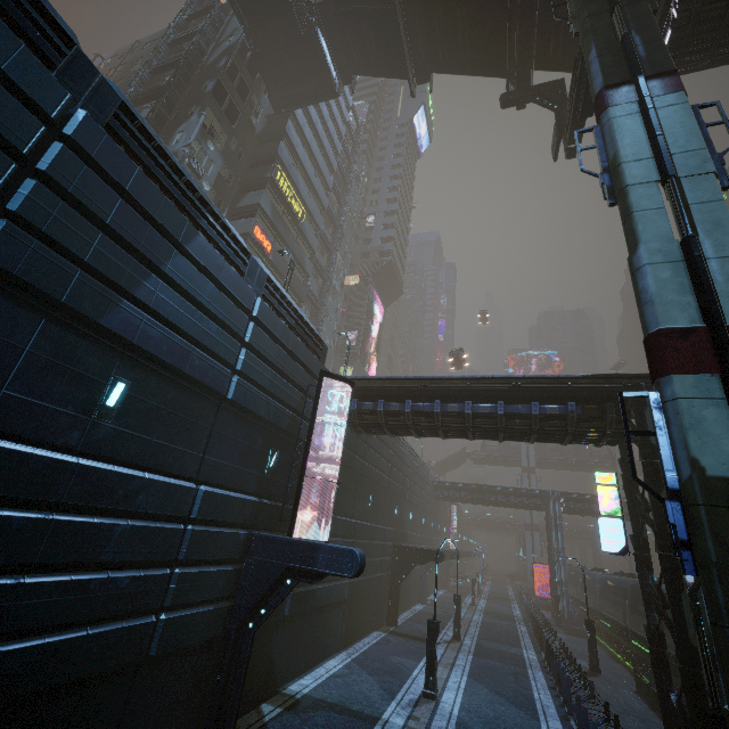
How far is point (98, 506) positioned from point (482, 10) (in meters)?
29.4

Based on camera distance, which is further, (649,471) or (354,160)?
(354,160)

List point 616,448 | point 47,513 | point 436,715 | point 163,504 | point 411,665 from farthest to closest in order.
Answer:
1. point 616,448
2. point 411,665
3. point 436,715
4. point 163,504
5. point 47,513

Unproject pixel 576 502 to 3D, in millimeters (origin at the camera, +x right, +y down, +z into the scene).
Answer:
(22620, 14737, 38812)

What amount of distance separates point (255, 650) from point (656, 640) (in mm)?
13764

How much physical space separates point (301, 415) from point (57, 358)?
8.66 m

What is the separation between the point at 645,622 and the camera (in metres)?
22.4

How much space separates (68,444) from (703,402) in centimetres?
1206

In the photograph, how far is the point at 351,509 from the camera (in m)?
19.5

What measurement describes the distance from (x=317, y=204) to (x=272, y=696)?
125 ft

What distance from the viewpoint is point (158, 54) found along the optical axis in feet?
95.6

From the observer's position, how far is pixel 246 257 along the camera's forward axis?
12.1m

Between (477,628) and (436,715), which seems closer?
(436,715)

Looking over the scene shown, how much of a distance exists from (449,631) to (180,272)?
28.3 metres

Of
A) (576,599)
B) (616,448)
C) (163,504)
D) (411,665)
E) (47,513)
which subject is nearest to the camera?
(47,513)

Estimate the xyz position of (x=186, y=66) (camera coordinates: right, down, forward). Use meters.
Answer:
(-12.67, -21.17, 25.91)

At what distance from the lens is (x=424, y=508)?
37.8 meters

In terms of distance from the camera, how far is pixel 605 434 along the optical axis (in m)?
14.6

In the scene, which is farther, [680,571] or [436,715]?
[436,715]

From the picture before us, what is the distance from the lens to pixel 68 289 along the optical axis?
6547 millimetres

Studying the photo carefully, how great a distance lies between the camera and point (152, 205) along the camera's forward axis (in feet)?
26.8

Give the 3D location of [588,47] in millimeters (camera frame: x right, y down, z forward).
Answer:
(7964, -11287, 12969)

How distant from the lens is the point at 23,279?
5918 millimetres
